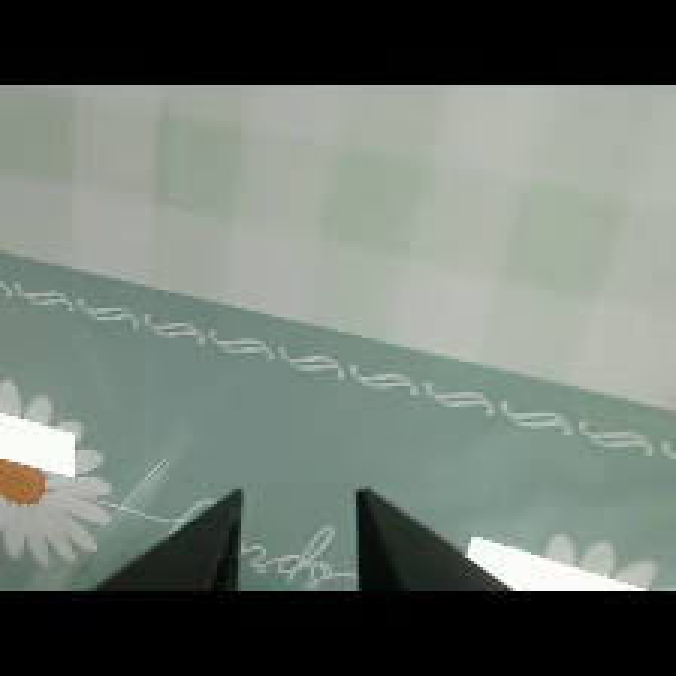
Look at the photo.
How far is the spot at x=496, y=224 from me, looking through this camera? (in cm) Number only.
28.9
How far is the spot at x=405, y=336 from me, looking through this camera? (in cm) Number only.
32.0
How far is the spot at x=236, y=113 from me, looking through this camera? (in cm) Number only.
29.9
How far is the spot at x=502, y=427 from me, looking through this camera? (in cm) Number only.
32.3
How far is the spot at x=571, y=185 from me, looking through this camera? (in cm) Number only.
27.5
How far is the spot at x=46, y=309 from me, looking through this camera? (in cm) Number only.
36.7
